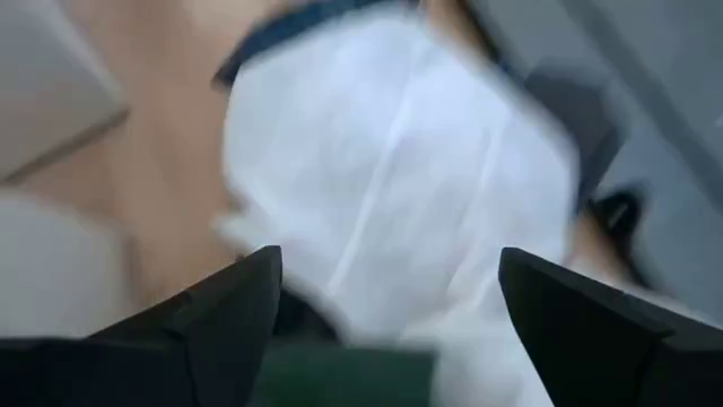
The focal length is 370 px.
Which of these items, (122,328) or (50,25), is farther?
(50,25)

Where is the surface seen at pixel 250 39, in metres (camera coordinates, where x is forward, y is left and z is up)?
(0.370, 0.115, 0.169)

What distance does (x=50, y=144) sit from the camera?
37.1 cm

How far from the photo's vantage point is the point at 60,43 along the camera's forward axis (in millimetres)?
304

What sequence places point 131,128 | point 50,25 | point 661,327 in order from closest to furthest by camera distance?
point 661,327
point 50,25
point 131,128

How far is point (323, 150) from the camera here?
322 millimetres

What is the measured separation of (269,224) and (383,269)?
0.343ft

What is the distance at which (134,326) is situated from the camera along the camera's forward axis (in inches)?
2.40

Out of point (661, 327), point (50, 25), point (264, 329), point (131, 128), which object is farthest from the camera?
point (131, 128)

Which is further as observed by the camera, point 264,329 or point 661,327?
point 264,329

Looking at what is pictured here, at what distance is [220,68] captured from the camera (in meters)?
0.457

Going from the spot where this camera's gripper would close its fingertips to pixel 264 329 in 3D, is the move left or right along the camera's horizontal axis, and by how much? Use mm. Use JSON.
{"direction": "left", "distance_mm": 35}

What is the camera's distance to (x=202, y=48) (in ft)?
1.529

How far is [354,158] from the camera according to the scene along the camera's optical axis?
0.324 metres

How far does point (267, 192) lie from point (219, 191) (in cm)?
13.3

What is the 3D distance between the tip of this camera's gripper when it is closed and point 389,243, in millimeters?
208

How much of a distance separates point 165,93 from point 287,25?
19.4 centimetres

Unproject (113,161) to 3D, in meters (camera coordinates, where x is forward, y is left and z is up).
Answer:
(0.416, 0.288, 0.051)

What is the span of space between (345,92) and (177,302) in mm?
290

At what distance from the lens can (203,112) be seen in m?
0.442

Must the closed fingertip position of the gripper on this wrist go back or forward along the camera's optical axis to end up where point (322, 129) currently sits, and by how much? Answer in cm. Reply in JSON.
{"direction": "forward", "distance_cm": 21.6}

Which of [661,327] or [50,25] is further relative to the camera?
[50,25]

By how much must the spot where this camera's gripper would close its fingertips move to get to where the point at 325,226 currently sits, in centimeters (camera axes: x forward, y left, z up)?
(20.7, 4.3, 0.0)

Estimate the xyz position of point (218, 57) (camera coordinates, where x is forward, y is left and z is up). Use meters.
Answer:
(0.465, 0.186, 0.190)

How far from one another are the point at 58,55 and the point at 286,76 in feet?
0.634

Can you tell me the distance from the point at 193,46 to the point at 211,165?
0.167 m

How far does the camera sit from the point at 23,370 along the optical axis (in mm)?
34
